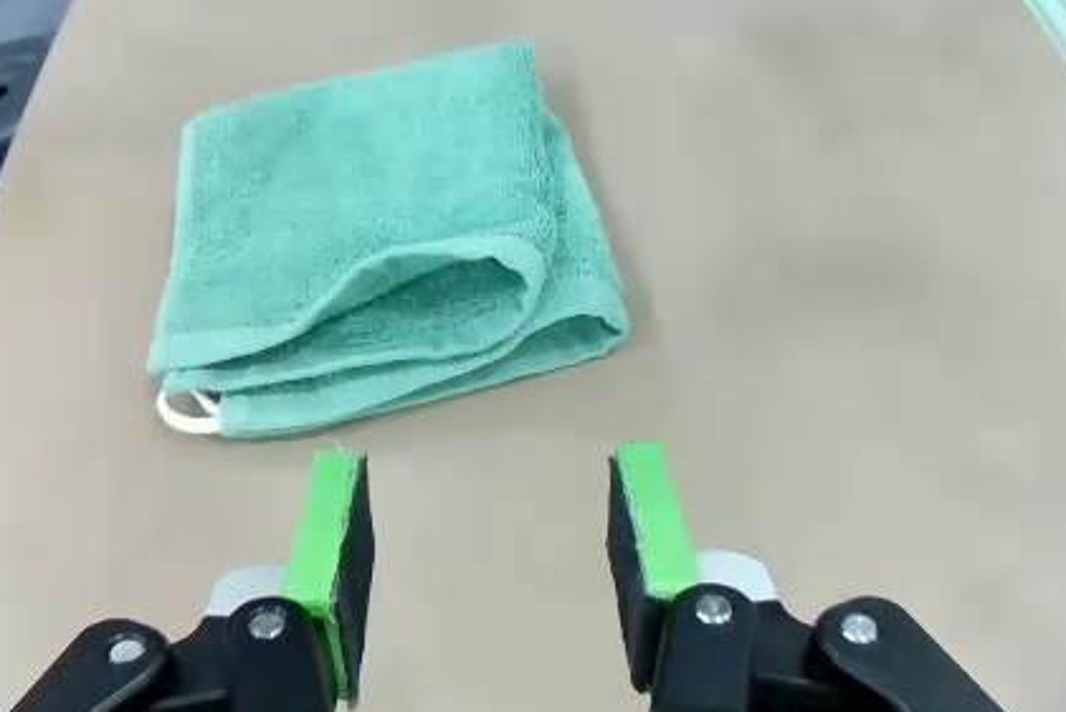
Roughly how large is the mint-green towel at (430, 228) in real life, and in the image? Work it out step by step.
True span ≈ 18.9 cm
Endpoints: (165, 290), (587, 192)
Apparent span = √((587 - 165)² + (290 - 192)²) = 433 px
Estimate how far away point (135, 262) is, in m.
0.418
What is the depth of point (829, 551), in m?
0.294
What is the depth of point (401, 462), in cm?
33.9
